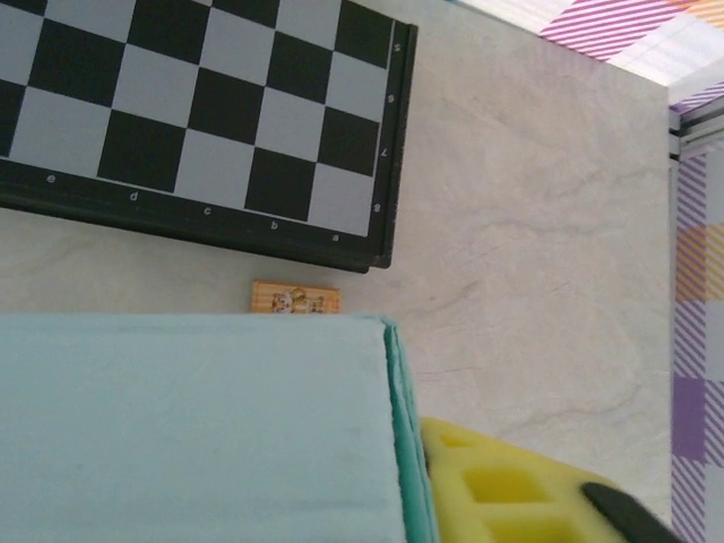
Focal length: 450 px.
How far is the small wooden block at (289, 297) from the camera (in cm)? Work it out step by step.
Physical size ~ 6.1 cm
Endpoints: (251, 296), (341, 299)
Size in pixels = sqrt((341 - 251)**2 + (299 - 296)**2) = 90 px
Depth = focal length * physical size / size in pixels = 450 * 6.1 / 90 = 30.5 cm
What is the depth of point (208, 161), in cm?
26.0
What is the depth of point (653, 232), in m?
0.46
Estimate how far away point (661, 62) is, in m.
0.45
